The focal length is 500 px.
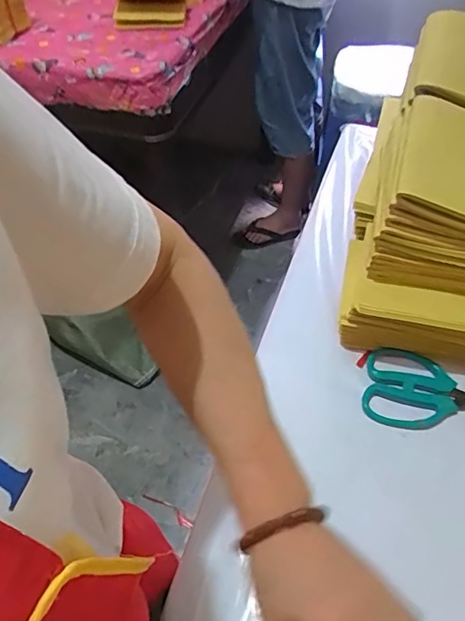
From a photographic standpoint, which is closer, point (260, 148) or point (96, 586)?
point (96, 586)

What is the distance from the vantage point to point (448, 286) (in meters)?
0.453

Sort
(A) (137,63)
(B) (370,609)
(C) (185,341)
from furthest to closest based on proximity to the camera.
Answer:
(A) (137,63) → (C) (185,341) → (B) (370,609)

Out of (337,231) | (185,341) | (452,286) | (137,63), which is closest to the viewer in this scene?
(185,341)

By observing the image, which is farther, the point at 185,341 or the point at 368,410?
the point at 368,410

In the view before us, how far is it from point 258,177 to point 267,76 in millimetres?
604

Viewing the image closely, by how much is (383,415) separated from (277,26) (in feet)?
4.033

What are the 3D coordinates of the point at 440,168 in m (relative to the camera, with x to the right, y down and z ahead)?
(0.264, -0.178, 0.640)

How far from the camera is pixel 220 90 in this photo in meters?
1.751

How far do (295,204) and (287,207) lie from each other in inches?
1.55

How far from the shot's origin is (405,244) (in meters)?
0.436

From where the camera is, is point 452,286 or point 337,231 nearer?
point 452,286

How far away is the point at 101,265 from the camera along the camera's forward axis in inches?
9.46

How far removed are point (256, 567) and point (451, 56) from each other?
2.182 ft

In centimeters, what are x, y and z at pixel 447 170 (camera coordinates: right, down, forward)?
(27.2, -17.5, 63.8)

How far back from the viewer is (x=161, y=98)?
3.733 ft

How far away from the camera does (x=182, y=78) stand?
120.1cm

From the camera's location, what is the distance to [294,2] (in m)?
1.288

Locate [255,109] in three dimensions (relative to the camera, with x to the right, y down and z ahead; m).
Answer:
(0.079, -0.644, 1.694)

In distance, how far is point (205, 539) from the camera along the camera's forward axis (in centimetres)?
37.5

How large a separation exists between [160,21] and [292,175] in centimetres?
84.4

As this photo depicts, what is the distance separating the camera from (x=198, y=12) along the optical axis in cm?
131.1

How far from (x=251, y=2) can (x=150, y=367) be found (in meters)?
1.032
